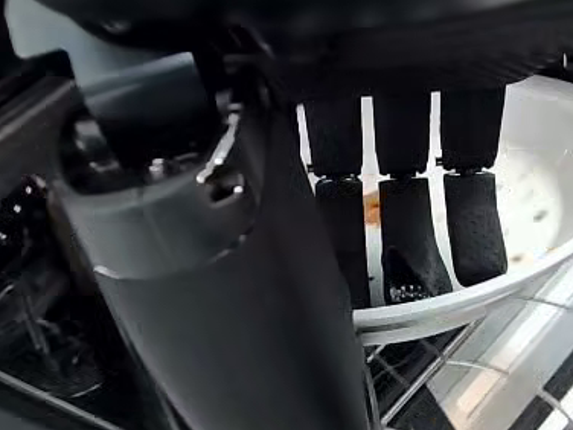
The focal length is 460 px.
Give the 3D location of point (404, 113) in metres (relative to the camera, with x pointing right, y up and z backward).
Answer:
(0.035, 0.030, -0.133)

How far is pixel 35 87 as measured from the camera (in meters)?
0.13

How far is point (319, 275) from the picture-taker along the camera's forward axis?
79mm

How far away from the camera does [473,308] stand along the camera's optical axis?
11.9 cm

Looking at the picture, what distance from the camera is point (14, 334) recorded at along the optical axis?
164mm

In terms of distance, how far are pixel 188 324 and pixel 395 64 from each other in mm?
50

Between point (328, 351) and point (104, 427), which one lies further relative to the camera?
point (104, 427)

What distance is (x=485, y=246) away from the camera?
0.419ft

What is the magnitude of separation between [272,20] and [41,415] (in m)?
0.17

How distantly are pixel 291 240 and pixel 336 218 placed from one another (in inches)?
2.53

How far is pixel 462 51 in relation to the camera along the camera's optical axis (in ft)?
0.21

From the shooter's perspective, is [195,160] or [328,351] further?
[328,351]

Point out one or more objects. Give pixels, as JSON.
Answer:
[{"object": "white bowl", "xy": [569, 177]}]

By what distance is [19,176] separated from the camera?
5.55 inches

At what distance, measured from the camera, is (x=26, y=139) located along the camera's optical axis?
0.448 ft

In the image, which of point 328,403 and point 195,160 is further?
point 328,403

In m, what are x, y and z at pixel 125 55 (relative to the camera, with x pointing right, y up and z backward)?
(-0.021, 0.021, -0.063)
